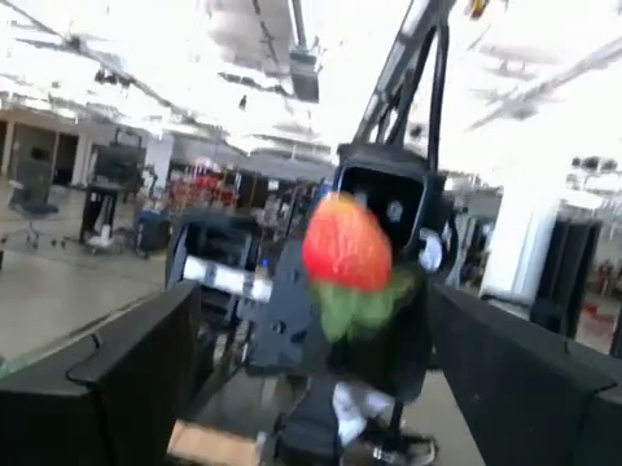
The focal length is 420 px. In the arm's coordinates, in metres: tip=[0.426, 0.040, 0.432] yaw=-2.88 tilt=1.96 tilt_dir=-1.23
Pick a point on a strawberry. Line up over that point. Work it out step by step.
Strawberry: pixel (347, 246)
Going straight down, the gripper lands at: (317, 309)
Gap right in the image ~ 0.004 m
Gap up in the image ~ -0.008 m (measured parallel to the ground, though from here the point appears above the landing spot)
Image right, in the arm's axes = (cos(yaw), sin(yaw)) = (cos(-2.88), sin(-2.88)) = (-0.966, -0.259)
Image up, in the arm's axes = (-sin(yaw), cos(yaw)) = (0.259, -0.966)
Move = gap right * image right + gap up * image up = 0.004 * (-0.966, -0.259) + (-0.008) * (0.259, -0.966) = (-0.006, 0.007) m
Goal = tip + move = (0.426, 0.040) + (-0.006, 0.007) = (0.420, 0.047) m
Length of the move = sqrt((-0.006)**2 + 0.007**2) = 0.009 m
Already lined up (within 0.02 m)? 0.009 < 0.02, so yes
